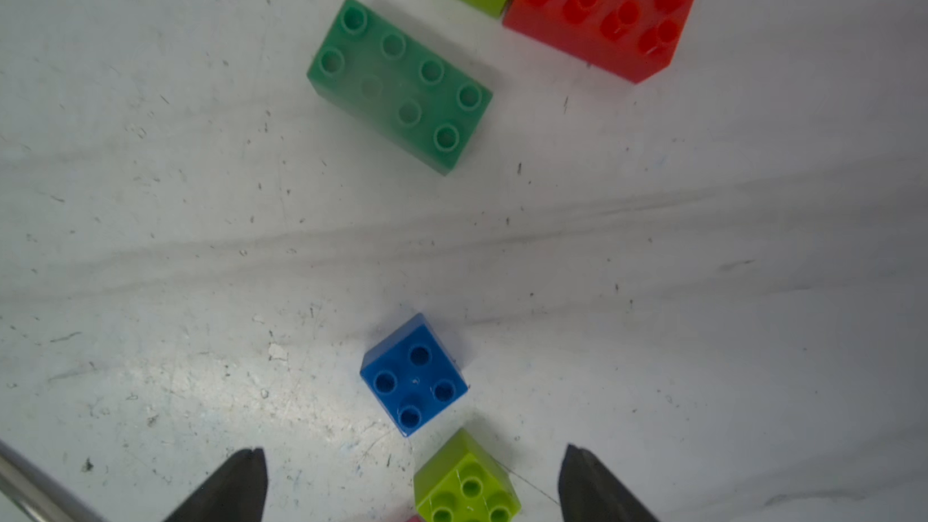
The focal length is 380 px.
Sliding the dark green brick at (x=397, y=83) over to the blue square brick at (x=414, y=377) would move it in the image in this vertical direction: down.
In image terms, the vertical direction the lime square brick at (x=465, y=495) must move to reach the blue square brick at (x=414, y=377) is up.
